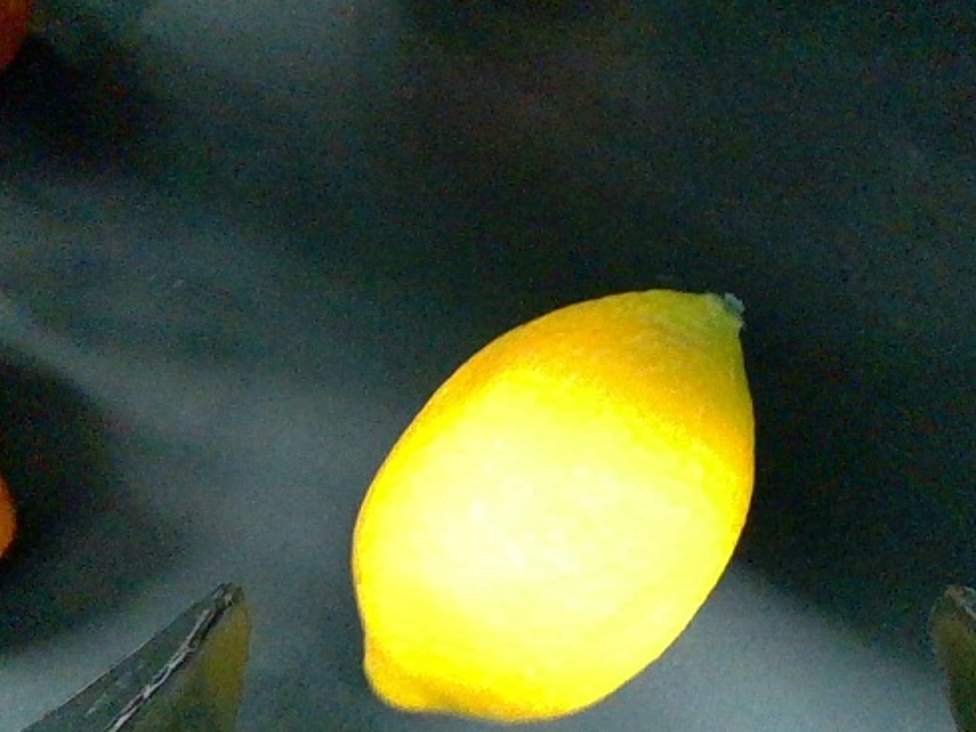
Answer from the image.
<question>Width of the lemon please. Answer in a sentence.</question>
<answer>The lemon has a width of 2.7 inches.</answer>
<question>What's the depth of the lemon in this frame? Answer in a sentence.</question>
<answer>From the lens, the lemon is about 4.8 inches away.</answer>
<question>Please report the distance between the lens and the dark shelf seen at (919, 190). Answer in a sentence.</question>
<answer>The depth of the dark shelf is 8.7 inches.</answer>
